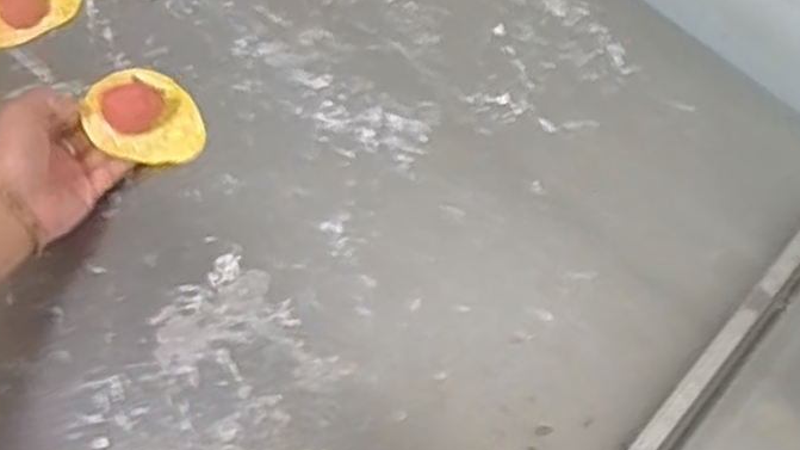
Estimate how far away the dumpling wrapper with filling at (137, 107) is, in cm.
61.8
